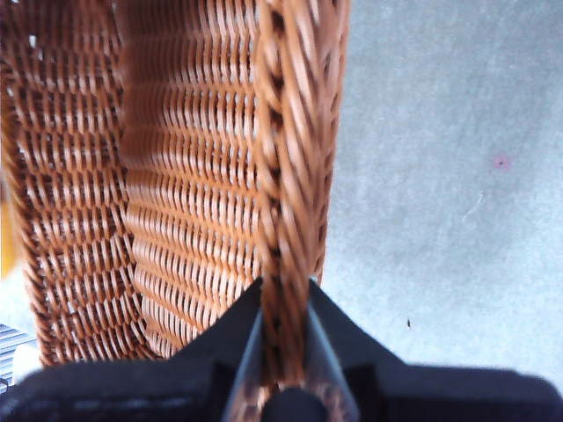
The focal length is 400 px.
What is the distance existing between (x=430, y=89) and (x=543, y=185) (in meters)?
0.101

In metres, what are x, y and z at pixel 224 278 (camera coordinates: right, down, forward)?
(-0.032, 0.035, 0.201)

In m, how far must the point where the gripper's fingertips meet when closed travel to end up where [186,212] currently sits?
0.102

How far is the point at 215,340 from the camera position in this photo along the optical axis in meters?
0.088

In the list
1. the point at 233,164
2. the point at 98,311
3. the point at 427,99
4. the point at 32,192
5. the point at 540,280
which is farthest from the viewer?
the point at 427,99

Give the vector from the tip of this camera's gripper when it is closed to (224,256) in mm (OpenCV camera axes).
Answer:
(-32, -2, 66)

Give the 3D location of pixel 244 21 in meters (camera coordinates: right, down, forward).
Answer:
(-0.020, -0.085, 0.180)

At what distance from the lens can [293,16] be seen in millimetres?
97

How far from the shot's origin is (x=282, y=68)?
102 mm

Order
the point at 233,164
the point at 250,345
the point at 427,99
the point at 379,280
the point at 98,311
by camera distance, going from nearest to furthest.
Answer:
1. the point at 250,345
2. the point at 233,164
3. the point at 98,311
4. the point at 427,99
5. the point at 379,280

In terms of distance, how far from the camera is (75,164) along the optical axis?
0.235 metres

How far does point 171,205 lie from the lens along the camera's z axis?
22.3 centimetres

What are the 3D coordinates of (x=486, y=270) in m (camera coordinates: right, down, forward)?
(0.140, 0.043, 0.282)

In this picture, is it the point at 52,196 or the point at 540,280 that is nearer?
the point at 52,196

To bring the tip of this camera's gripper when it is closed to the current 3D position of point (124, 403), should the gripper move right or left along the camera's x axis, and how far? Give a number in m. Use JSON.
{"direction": "left", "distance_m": 0.022}

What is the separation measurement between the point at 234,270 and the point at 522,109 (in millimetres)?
220

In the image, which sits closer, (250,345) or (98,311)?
(250,345)

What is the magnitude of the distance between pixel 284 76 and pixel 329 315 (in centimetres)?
6.2

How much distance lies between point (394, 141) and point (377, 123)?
0.020 meters

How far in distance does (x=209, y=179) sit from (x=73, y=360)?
0.138m

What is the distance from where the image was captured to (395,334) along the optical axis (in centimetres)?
31.4

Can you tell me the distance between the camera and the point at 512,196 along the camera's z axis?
0.896 ft

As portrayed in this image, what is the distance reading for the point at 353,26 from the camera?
12.52 inches

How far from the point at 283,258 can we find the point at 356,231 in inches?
8.76

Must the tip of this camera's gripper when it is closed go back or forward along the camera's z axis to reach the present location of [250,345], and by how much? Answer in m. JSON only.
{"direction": "back", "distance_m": 0.046}

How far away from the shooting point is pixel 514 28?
268 mm
